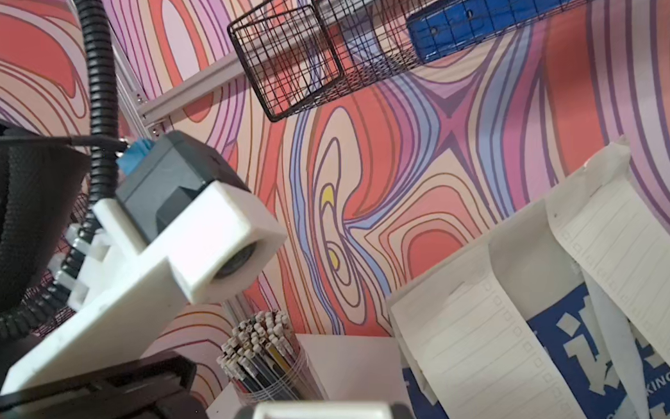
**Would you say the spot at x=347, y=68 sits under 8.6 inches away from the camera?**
nope

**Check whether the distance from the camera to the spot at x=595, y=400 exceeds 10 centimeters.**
yep

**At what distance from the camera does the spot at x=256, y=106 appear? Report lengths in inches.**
It's about 25.8 inches away.

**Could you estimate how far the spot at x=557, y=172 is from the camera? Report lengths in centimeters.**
48.2 centimeters, roughly.

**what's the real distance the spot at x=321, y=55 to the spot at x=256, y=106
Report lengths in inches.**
About 6.1 inches.

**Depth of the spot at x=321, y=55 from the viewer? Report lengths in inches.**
It's about 21.4 inches away.

